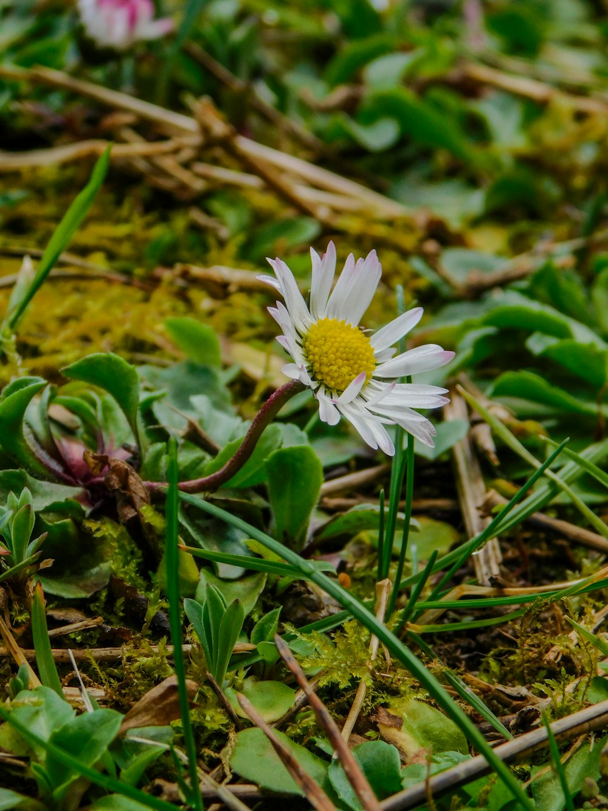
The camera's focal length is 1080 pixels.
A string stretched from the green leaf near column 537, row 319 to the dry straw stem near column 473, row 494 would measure 0.023 meters.
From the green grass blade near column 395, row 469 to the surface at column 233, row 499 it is 0.017 meters.
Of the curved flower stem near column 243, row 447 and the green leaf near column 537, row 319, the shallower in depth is the curved flower stem.
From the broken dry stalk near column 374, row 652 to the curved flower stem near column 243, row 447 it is 0.022 meters.
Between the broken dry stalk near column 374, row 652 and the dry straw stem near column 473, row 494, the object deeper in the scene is the dry straw stem.
